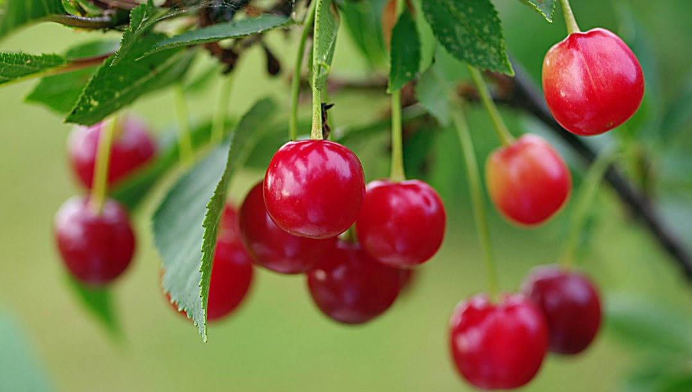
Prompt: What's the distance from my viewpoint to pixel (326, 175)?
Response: 168mm

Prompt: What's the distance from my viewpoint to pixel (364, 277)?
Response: 211mm

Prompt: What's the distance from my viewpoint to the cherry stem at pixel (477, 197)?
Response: 239mm

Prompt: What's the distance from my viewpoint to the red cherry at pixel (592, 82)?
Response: 165mm

